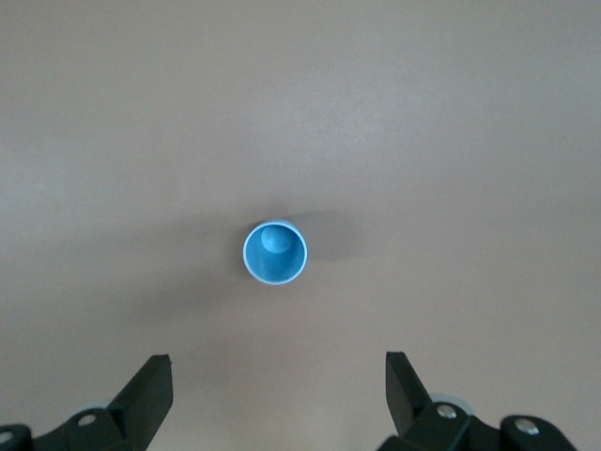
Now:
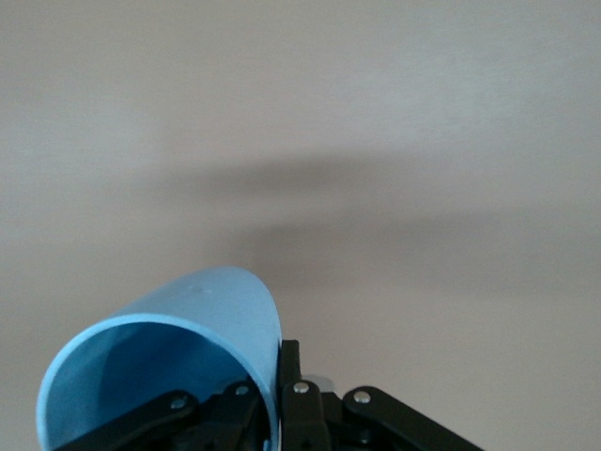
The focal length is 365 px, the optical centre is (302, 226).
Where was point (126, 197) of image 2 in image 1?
[144, 197]
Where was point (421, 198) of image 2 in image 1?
[333, 181]
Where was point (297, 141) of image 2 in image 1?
[258, 153]
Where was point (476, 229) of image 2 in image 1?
[366, 196]
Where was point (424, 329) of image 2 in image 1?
[345, 260]
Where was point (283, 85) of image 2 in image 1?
[248, 121]
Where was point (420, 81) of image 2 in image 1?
[325, 115]
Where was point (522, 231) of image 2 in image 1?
[390, 194]
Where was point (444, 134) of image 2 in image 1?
[341, 144]
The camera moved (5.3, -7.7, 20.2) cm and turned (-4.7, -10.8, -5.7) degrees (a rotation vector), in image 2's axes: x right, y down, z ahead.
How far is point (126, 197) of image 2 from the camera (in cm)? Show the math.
Match in image 1: (144, 197)
Lens distortion: small
With the camera's turn undone = (144, 197) rotated by (4.7, 10.8, 5.7) degrees = (224, 158)
Disparity in x = 224 − 126 = 98 px
Pixels from centre = 224 − 302 = -78 px
Depth = (focal length × move right − pixels from centre × move ahead) ÷ disparity = (365 × 5.3 − (-78) × 20.2) ÷ 98 = (1934.5 − (-1575.6)) ÷ 98 = 3510.1 ÷ 98 = 35.8 cm
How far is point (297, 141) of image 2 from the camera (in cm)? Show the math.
Match in image 1: (258, 153)
Lens distortion: small
With the camera's turn undone = (258, 153) rotated by (4.7, 10.8, 5.7) degrees = (336, 121)
Disparity in x = 336 − 297 = 39 px
Pixels from centre = 336 − 302 = 34 px
Depth = (focal length × move right − pixels from centre × move ahead) ÷ disparity = (365 × 5.3 − 34 × 20.2) ÷ 39 = (1934.5 − 686.8) ÷ 39 = 1247.7 ÷ 39 = 32.0 cm
